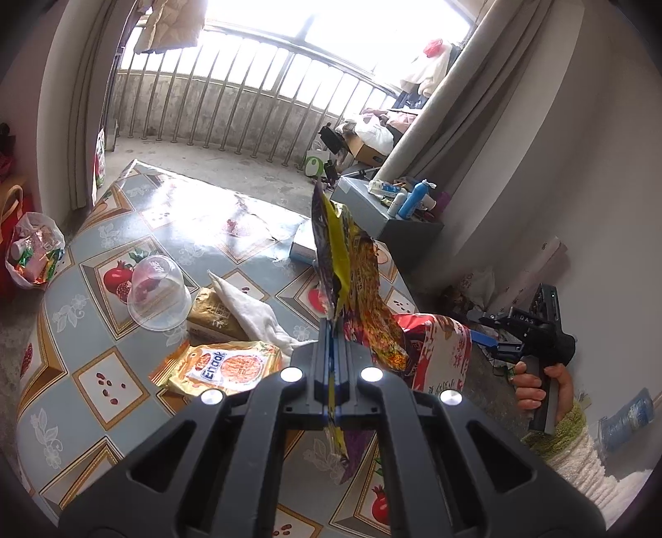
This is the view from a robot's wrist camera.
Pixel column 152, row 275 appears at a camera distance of 210 mm.
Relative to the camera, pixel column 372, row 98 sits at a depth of 1878 mm.
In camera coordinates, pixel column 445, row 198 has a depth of 1212 mm.
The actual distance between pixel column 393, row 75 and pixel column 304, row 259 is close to 2203 mm.
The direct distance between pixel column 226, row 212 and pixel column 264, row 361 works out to 324 mm.
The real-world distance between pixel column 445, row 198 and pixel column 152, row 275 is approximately 1313 mm.
